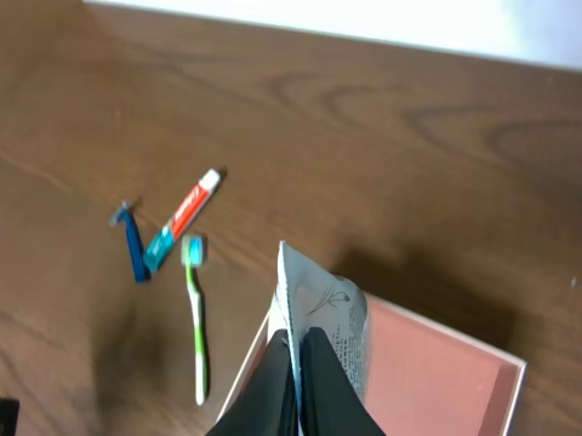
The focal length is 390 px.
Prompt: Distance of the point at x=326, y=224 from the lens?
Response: about 18 inches

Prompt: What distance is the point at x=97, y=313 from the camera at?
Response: about 20 inches

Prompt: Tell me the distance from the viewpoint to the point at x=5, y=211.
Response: about 25 inches

